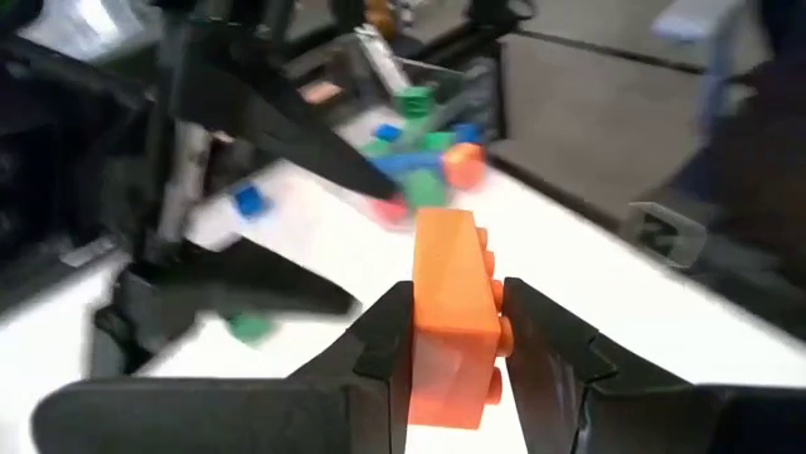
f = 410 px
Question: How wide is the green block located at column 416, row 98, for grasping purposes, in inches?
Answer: 1.6 in.

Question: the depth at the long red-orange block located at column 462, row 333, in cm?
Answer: 8.0 cm.

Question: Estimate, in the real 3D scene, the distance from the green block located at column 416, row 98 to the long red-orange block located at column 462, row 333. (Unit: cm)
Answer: 40.2 cm.

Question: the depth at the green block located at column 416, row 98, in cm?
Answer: 44.7 cm.

